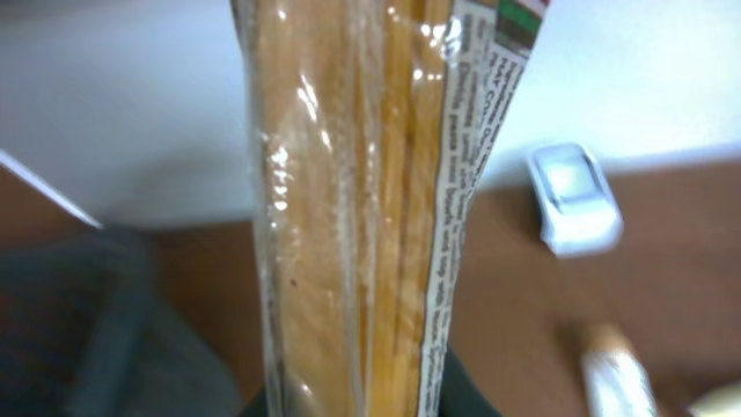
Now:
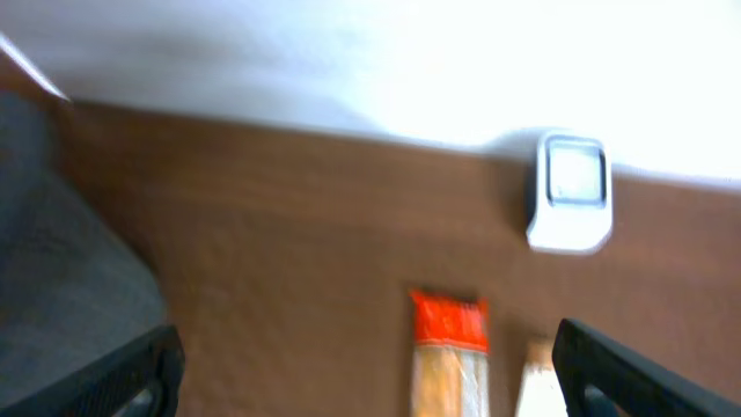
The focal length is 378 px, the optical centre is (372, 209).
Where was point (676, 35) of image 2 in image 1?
[608, 49]
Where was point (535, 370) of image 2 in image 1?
[592, 357]
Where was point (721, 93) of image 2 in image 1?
[663, 82]
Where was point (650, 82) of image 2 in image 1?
[603, 89]
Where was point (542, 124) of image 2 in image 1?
[527, 146]
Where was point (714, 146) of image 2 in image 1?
[678, 126]
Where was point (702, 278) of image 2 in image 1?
[716, 240]
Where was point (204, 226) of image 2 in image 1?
[255, 309]
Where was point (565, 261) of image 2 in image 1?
[587, 257]
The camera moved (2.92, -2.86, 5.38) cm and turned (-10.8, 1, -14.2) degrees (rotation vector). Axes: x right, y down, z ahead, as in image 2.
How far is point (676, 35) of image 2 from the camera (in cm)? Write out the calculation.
Same point in image 1: (608, 49)
Lens distortion: small
Corrected for the turn = (608, 49) rotated by (10.8, -1, 14.2) degrees = (663, 30)
Shift in x = 663 - 676 = -13 px
Pixels from centre = 663 - 372 = 291 px
Depth = (focal length * move right - pixels from centre * move ahead) / shift = (378 * 2.92 - 291 * 5.38) / (-13) = (1103.76 - 1565.58) / (-13) = -461.82 / (-13) = 35.5 cm
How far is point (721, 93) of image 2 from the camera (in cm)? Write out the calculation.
Same point in image 1: (663, 82)
Lens distortion: small
Corrected for the turn = (663, 82) rotated by (10.8, -1, 14.2) degrees = (704, 82)
Shift in x = 704 - 721 = -17 px
Pixels from centre = 704 - 372 = 332 px
Depth = (focal length * move right - pixels from centre * move ahead) / shift = (378 * 2.92 - 332 * 5.38) / (-17) = (1103.76 - 1786.16) / (-17) = -682.4 / (-17) = 40.1 cm
